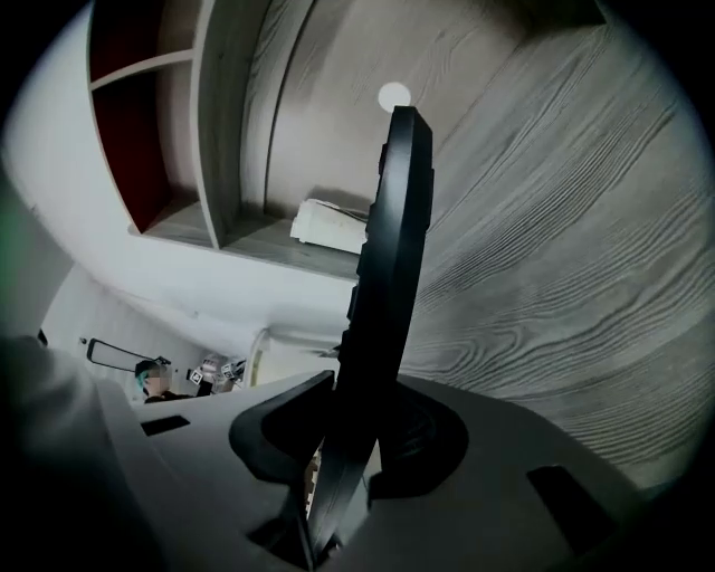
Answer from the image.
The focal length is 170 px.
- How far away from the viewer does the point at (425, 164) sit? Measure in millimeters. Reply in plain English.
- Relative to the camera, the point at (425, 164) sits at a depth of 74mm.
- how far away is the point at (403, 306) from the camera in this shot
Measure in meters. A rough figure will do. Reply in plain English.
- In this image, the depth of the point at (403, 306) is roughly 0.07m.
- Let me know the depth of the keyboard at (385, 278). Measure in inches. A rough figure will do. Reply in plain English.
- The distance between the lens and the keyboard at (385, 278) is 3in.
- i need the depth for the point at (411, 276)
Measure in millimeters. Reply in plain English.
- The point at (411, 276) appears at a camera distance of 73mm.
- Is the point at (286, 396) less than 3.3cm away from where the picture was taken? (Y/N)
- N
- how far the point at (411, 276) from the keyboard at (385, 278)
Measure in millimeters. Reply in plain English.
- In the real scene, the point at (411, 276) and the keyboard at (385, 278) are separated by 12mm, point to point.
